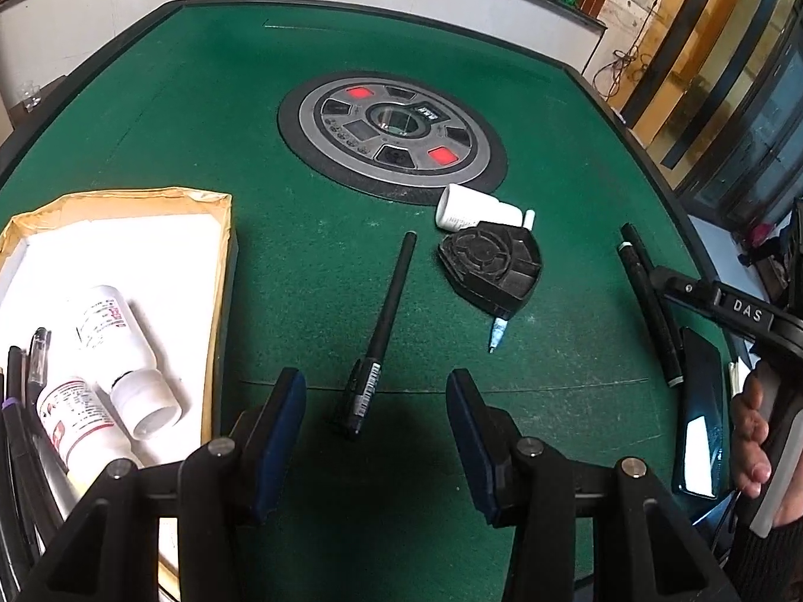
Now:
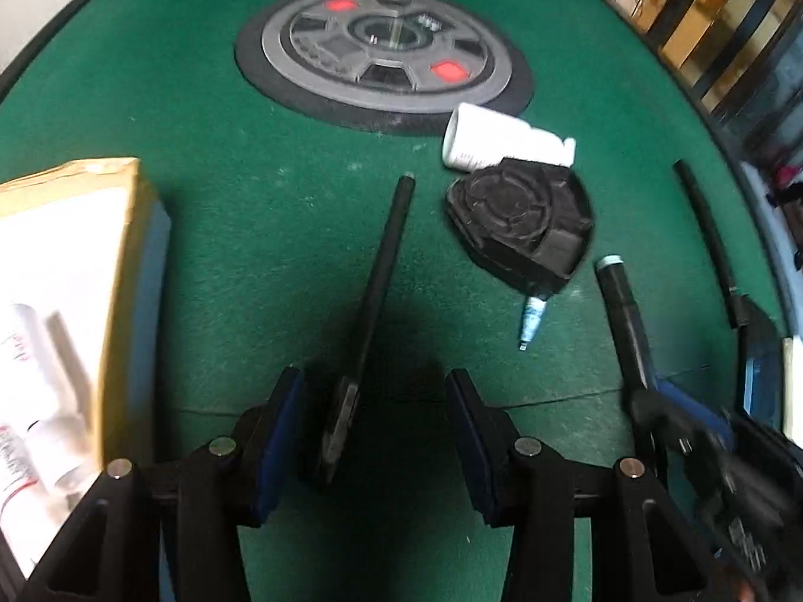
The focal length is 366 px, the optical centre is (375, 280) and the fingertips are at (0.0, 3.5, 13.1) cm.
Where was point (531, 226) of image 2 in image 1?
[497, 267]
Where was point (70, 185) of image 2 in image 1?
[167, 205]
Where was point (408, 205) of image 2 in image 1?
[412, 252]
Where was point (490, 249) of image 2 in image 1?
[468, 281]
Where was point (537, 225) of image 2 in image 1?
[501, 267]
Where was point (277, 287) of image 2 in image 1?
[319, 301]
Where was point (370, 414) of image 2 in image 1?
[379, 402]
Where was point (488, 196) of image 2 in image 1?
[468, 246]
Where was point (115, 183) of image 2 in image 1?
[210, 211]
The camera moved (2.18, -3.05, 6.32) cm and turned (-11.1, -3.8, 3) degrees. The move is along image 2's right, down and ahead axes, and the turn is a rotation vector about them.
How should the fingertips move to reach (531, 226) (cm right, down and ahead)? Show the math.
Match in image 1: (497, 267)
Lens distortion: small
Corrected for the turn = (497, 267) rotated by (11.1, 3.8, -3) degrees = (526, 186)
Parallax in y = 186 - 226 = -40 px
Pixels from centre = 186 - 280 = -94 px
Depth = (focal length * move down - pixels from centre * move ahead) / parallax = (366 * (-3.05) - (-94) * 6.32) / (-40) = (-1116.3 - (-594.08)) / (-40) = -522.22 / (-40) = 13.1 cm
Right of the camera ≈ 6.0 cm
Down from the camera ≈ -2.1 cm
Offset = (right, down, depth) - fingertips = (6.0, -2.1, 13.1) - (0.0, 3.5, 13.1) = (6.0, -5.6, 0.0) cm
Is that point where the fingertips would close? no
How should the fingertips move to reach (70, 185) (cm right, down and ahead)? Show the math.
Match in image 1: (167, 205)
Lens distortion: too large to triangulate
Depth ≈ 11.4 cm
Right of the camera ≈ -13.3 cm
Down from the camera ≈ -4.2 cm
Offset = (right, down, depth) - fingertips = (-13.3, -4.2, 11.4) - (0.0, 3.5, 13.1) = (-13.3, -7.7, -1.7) cm
Is that point where the fingertips would close? no
